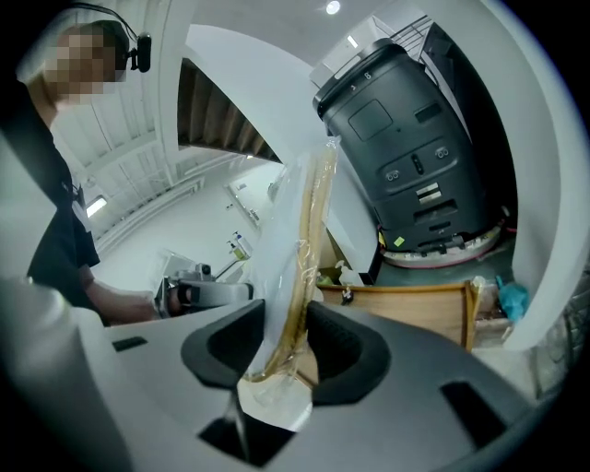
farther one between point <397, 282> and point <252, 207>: point <252, 207>
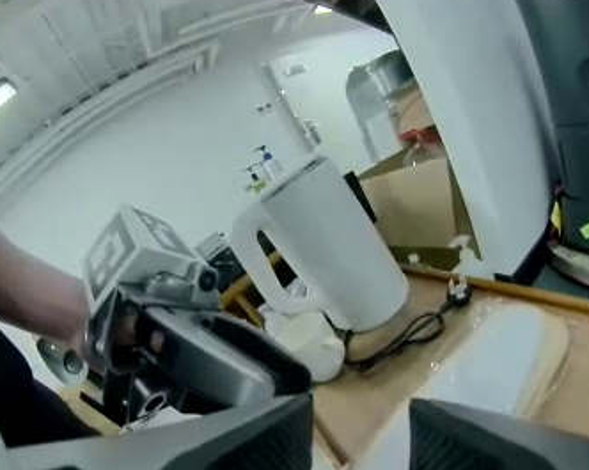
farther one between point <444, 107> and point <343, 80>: point <343, 80>
